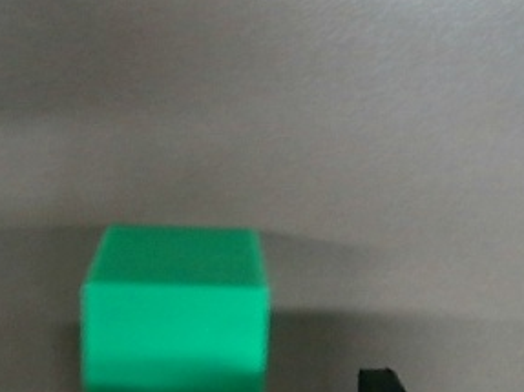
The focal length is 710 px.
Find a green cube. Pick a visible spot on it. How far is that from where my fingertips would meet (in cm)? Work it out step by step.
Where the fingertips would meet: at (151, 383), depth ~ 16.4 cm
Green cube: at (172, 332), depth ~ 13.0 cm
Forward = object depth - fingertip depth = 13.0 - 16.4 = -3.4 cm
Right of the fingertips ~ 0.6 cm
Down from the fingertips ~ -2.2 cm
Straight-line distance = sqrt(forward**2 + right**2 + down**2) = sqrt((-3.4)**2 + 0.6**2 + (-2.2)**2) = 4.1 cm
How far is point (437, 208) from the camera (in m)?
0.164
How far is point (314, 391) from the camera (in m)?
0.174
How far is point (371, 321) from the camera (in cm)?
17.0
